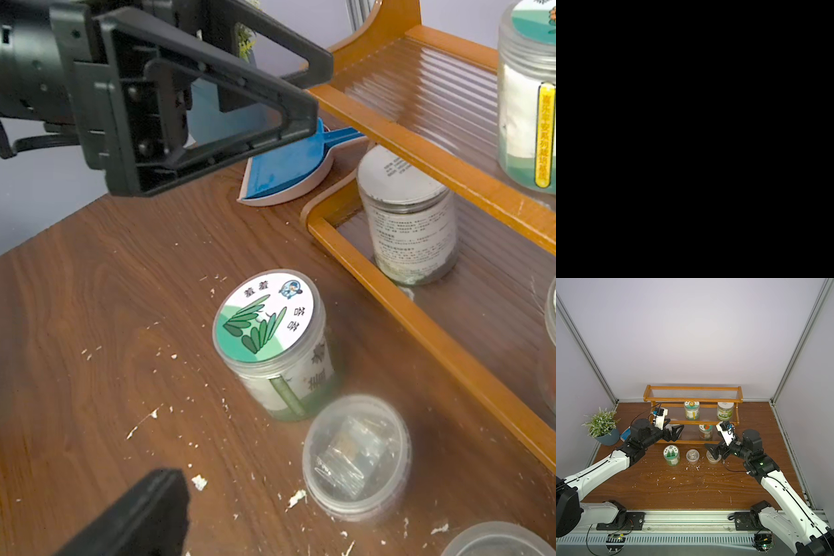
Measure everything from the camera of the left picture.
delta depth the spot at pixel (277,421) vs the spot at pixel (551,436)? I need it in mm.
108
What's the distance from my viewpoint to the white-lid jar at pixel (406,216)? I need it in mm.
354
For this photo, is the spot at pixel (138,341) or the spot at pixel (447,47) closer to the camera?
spot at pixel (447,47)
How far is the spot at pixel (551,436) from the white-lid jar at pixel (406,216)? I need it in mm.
184
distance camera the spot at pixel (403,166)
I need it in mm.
364
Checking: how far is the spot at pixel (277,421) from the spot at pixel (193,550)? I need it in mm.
101
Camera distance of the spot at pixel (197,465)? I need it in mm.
398
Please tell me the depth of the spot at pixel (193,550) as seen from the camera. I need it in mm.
359
